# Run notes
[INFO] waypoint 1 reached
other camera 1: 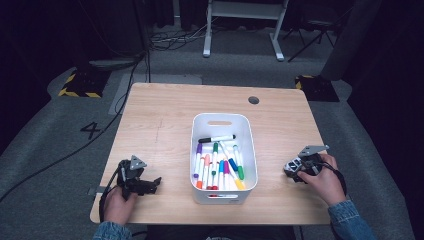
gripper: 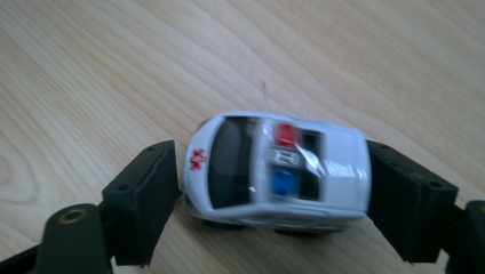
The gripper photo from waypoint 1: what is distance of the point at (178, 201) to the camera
about 97 millimetres

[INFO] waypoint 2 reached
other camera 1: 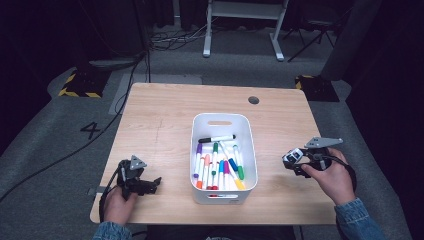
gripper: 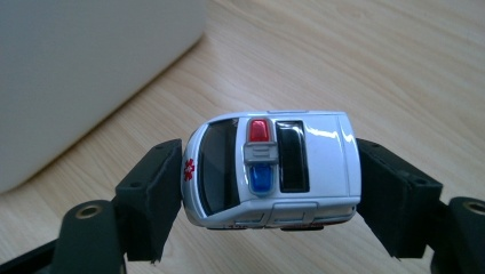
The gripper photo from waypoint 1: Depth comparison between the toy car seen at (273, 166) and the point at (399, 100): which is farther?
the point at (399, 100)

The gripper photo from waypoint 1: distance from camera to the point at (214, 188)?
about 72 millimetres

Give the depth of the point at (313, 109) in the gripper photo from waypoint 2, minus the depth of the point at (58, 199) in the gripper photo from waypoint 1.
121 millimetres

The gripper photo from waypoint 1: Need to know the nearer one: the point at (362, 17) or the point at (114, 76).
the point at (114, 76)

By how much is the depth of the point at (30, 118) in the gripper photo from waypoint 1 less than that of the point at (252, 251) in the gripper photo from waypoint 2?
62 millimetres

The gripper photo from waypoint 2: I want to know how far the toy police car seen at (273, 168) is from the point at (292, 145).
about 10 millimetres

